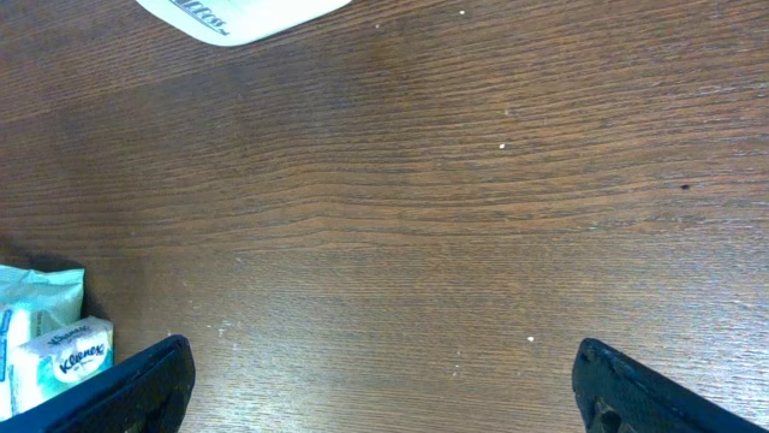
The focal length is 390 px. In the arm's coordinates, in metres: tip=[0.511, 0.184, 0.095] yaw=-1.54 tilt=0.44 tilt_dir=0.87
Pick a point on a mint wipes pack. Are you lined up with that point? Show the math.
Mint wipes pack: at (65, 356)
Spot straight below the gripper: (449, 262)
Offset right in the image ≈ -0.232 m
Offset up in the image ≈ -0.076 m
Image right, in the arm's axes = (cos(yaw), sin(yaw)) = (cos(-1.54), sin(-1.54)) = (0.031, -1.000)
Image up, in the arm's axes = (-sin(yaw), cos(yaw)) = (1.000, 0.031)
Move = offset right · image right + offset up · image up = -0.232 · (0.031, -1.000) + (-0.076) · (1.000, 0.031) = (-0.083, 0.230) m
Goal = tip + move = (0.511, 0.184) + (-0.083, 0.230) = (0.428, 0.414) m
Distance to move = √((-0.083)² + 0.230²) = 0.245 m
Lined up (within 0.02 m)? 0.245 ≥ 0.02, so no
